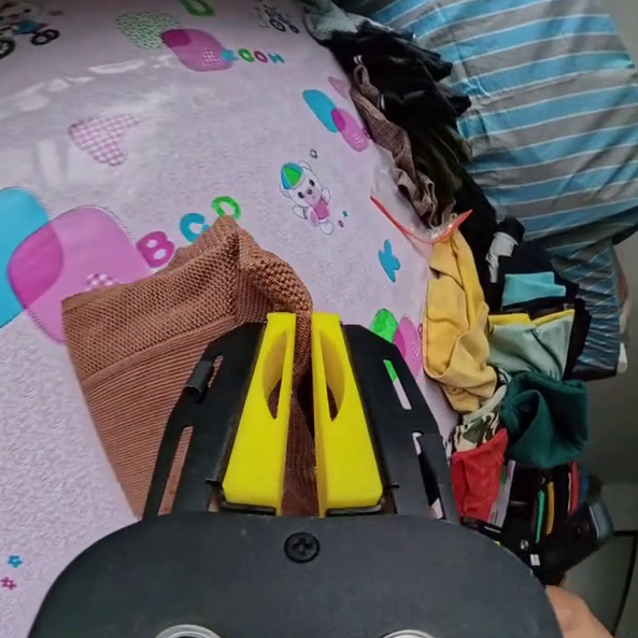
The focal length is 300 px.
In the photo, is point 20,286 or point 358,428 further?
point 20,286

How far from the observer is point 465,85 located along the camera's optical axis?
782 mm

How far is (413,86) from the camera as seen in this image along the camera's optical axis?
22.75 inches

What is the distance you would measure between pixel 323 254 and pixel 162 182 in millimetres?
260

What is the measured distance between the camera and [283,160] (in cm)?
45.2

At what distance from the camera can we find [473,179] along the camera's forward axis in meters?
0.978

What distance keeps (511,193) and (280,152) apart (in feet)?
3.040

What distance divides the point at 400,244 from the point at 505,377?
1.639ft

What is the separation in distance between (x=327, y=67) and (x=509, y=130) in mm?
636

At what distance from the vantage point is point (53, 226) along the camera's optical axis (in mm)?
210

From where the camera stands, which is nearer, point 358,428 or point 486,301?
point 358,428

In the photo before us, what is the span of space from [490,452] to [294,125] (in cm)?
88.7

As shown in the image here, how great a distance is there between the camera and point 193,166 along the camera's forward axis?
1.092ft

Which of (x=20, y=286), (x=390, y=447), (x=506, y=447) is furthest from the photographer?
(x=506, y=447)

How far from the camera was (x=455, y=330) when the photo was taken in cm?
65.8

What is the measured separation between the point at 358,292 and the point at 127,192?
15.06 inches

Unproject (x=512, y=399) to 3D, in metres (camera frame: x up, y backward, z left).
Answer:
(-0.221, -0.737, -0.543)

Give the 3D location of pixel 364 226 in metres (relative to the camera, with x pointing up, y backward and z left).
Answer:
(0.180, -0.577, -0.090)

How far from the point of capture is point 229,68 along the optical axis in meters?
0.406

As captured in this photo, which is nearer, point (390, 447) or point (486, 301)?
point (390, 447)

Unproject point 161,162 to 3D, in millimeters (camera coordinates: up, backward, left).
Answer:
(187, -303, 184)

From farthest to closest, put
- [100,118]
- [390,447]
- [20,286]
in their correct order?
[100,118], [20,286], [390,447]

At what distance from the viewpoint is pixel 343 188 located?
55.7cm
